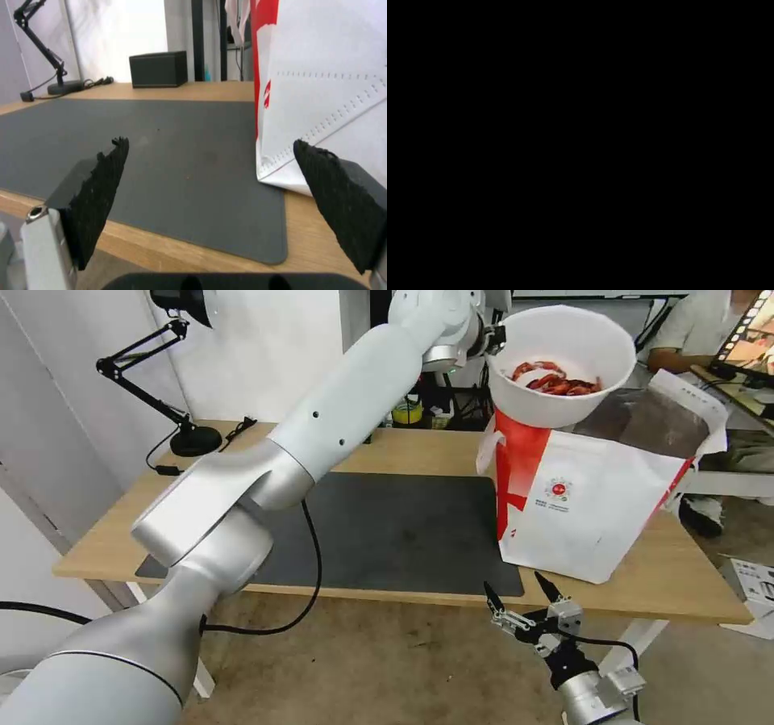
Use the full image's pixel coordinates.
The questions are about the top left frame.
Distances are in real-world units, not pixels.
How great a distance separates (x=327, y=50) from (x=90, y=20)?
1071 mm

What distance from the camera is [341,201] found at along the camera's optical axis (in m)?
0.09

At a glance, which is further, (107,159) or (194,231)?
(194,231)

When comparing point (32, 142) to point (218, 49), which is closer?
point (32, 142)

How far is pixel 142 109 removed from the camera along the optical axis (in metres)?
0.56

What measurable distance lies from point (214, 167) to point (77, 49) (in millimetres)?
1060

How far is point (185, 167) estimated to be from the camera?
0.30m

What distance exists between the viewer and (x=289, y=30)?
18.7 cm

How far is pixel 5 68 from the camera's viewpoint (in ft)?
3.36

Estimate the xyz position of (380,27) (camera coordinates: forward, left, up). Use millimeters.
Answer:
(146, -142, 69)

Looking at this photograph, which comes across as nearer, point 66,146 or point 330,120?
point 330,120

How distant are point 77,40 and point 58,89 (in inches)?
11.36

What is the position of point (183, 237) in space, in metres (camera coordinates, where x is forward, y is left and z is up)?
(0.193, 0.011, -0.067)

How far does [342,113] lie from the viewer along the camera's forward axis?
0.566ft

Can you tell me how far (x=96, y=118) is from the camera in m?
0.53

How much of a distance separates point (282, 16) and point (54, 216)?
0.22 m

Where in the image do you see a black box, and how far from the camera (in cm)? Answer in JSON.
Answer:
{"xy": [158, 69], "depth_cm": 75.0}

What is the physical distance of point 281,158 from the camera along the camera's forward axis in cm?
21.8
